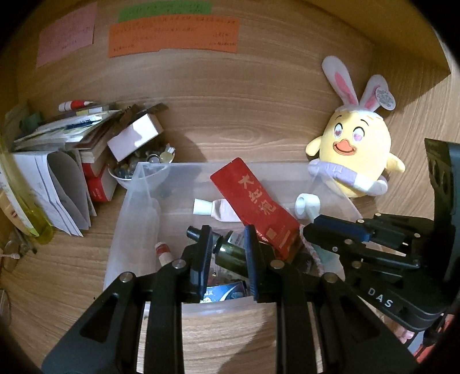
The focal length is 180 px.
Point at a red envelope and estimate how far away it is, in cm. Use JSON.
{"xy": [254, 206], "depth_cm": 19.8}
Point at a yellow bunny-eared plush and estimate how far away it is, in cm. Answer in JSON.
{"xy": [355, 140], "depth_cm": 23.9}
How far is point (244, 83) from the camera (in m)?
0.26
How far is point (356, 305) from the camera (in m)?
0.04
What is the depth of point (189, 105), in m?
0.27
